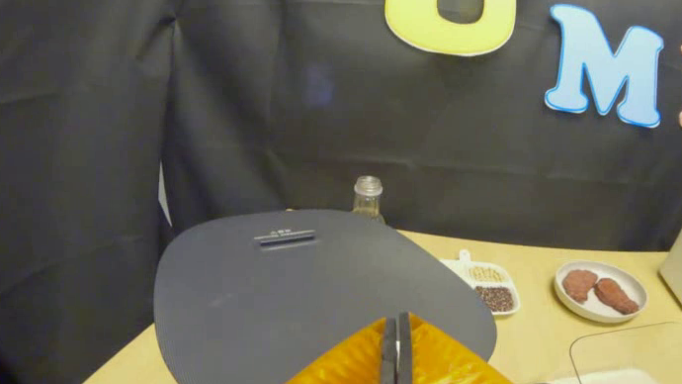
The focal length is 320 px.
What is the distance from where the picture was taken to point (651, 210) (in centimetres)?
60.9

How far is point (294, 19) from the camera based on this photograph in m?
0.663

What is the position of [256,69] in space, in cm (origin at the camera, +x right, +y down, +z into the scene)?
(-22.4, -33.7, 71.9)

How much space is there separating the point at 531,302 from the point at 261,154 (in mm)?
737

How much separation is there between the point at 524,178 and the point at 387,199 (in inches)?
13.98

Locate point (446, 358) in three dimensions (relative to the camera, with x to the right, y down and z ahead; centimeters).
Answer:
(3.7, 7.6, 10.4)

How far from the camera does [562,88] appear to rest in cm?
58.0

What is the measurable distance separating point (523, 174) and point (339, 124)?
479mm

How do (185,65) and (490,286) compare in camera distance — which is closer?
(490,286)

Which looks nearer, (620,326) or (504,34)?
(620,326)

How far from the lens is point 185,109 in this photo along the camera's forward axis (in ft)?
2.467

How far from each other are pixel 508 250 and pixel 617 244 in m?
0.435

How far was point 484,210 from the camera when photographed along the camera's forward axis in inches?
29.55

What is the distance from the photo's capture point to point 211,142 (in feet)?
2.586

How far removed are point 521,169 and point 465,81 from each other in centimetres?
28.6

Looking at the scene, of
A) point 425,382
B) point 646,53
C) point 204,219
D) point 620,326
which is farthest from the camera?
point 204,219

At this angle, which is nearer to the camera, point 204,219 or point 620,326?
point 620,326

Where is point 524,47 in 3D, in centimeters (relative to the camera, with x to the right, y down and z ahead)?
(41.6, -38.2, 56.8)

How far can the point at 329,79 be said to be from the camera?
0.702 meters

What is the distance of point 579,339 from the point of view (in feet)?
1.151

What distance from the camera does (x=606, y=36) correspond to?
48.7cm

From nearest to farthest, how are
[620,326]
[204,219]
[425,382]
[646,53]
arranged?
[425,382], [620,326], [646,53], [204,219]

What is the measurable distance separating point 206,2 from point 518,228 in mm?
1113
